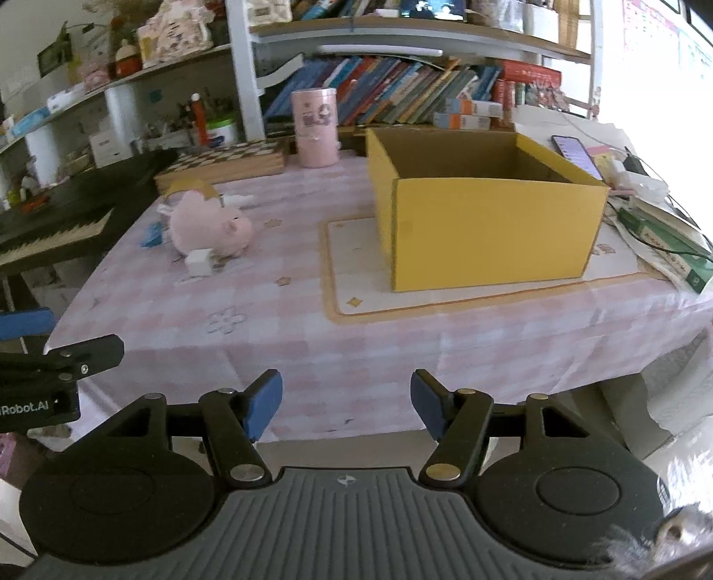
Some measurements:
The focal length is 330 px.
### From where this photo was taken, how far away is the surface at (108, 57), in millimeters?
~555 millimeters

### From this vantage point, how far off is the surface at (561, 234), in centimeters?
~28.2 centimeters

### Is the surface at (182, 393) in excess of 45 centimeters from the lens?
nope

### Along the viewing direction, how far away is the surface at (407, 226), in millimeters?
~276 millimeters

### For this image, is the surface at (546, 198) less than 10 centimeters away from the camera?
nope

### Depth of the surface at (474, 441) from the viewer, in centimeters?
~6.6 centimeters

